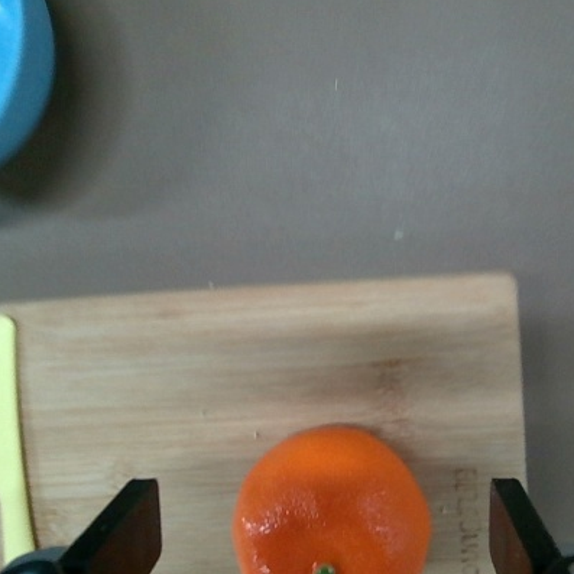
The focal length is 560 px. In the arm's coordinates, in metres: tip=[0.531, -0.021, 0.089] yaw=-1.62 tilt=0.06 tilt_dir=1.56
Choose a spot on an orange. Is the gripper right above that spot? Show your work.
Orange: at (333, 519)
Going straight down, the gripper lands at: (350, 404)
Gap right in the image ≈ -0.003 m
Gap up in the image ≈ -0.025 m
Image right, in the arm's axes = (cos(yaw), sin(yaw)) = (cos(-1.62), sin(-1.62)) = (-0.049, -0.999)
Image up, in the arm's axes = (-sin(yaw), cos(yaw)) = (0.999, -0.049)
Move = gap right × image right + gap up × image up = -0.003 × (-0.049, -0.999) + (-0.025) × (0.999, -0.049) = (-0.025, 0.004) m
New position = tip + move = (0.531, -0.021) + (-0.025, 0.004) = (0.506, -0.017) m
Length of the move = √((-0.025)² + 0.004²) = 0.025 m
Lined up (within 0.02 m)? 0.025 ≥ 0.02, so no
